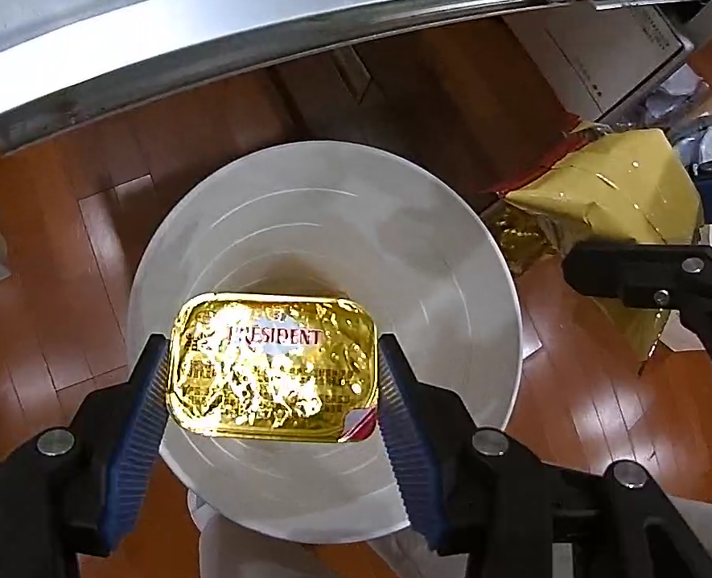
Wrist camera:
**closest to cam between the white bin @ 475,261 and the crinkled gold-foil butter tub @ 273,368?**
crinkled gold-foil butter tub

**Who's closer to the camera, the spot at pixel 618,102 or the spot at pixel 596,568?**
spot at pixel 596,568

**Report the depth value at the spot at pixel 77,65. Use millimetres. A rough figure will do. Leave out the unit.**
80

